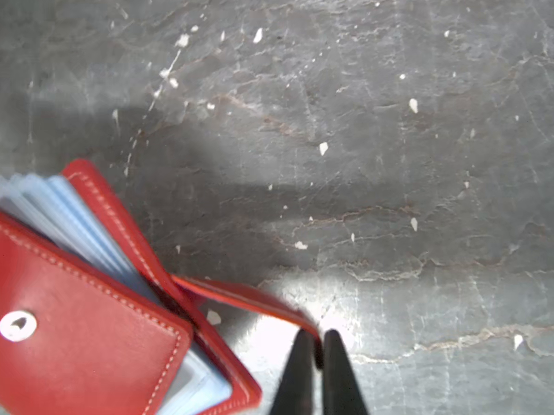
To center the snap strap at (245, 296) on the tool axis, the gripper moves 0.03m left and 0.03m down.
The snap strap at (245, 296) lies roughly 0.07m from the fingertips.
